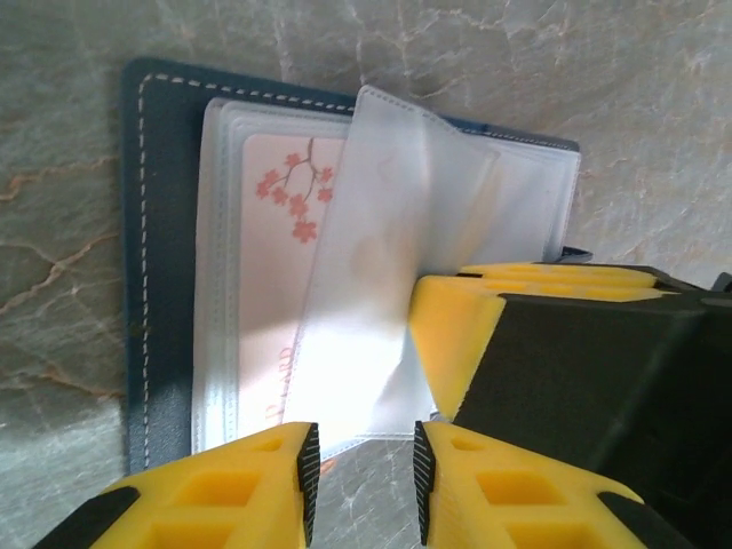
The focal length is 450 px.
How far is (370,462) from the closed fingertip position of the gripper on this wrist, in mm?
75

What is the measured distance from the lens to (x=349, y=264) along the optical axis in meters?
0.119

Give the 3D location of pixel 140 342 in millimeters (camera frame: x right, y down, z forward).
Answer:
(-47, 14, 96)

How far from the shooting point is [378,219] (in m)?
0.120

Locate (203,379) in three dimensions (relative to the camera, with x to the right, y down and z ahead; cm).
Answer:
(-3.8, 2.5, 10.7)

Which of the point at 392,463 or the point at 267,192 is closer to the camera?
the point at 267,192

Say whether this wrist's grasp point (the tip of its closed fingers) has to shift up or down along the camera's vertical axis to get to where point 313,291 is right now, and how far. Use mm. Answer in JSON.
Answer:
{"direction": "up", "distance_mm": 31}

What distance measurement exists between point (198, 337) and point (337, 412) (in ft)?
0.169

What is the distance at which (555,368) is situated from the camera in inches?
3.86

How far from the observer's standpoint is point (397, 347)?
0.138 m

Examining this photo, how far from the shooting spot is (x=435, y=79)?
124 millimetres

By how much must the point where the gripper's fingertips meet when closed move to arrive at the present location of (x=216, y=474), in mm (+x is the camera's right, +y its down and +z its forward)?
(-24, -3, -23)

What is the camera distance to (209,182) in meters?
0.093

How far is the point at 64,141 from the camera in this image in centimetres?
7.8

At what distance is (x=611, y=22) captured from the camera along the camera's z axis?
16.8 cm

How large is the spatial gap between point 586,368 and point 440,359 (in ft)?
0.117

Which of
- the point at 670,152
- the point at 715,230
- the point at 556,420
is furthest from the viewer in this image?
the point at 715,230

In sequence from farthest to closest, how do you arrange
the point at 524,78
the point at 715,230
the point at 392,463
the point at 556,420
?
the point at 715,230, the point at 392,463, the point at 524,78, the point at 556,420

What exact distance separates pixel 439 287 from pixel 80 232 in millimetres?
85

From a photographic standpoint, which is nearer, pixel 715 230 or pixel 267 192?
pixel 267 192

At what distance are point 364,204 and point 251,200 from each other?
3.0cm

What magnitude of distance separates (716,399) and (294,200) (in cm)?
9.7

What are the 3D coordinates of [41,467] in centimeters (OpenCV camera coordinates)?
(-6.6, 4.0, 9.2)

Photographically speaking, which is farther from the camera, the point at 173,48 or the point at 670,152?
the point at 670,152

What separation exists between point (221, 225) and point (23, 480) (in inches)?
2.59

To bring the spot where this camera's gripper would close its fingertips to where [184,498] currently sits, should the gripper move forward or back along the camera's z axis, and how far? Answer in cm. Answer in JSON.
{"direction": "back", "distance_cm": 2.9}

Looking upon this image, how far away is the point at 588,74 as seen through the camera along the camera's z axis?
16.9 cm
